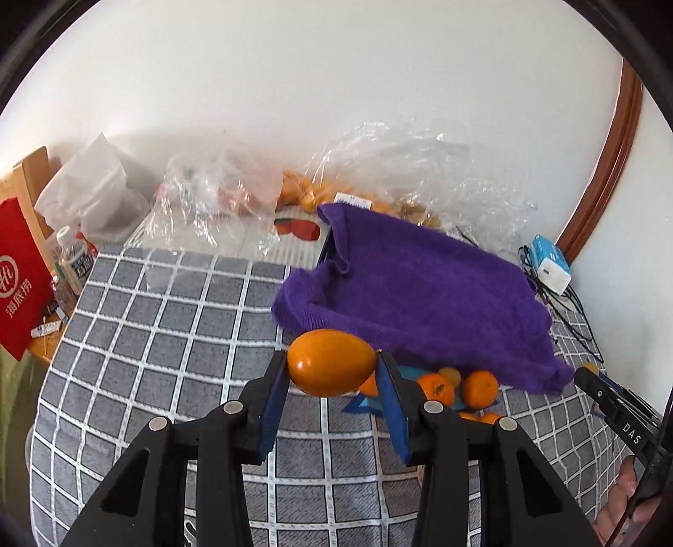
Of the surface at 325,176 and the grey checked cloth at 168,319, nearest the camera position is the grey checked cloth at 168,319.
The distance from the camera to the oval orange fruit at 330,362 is 10.7 centimeters.
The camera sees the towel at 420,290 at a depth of 31.3 centimeters.
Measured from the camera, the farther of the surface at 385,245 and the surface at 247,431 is the surface at 385,245.
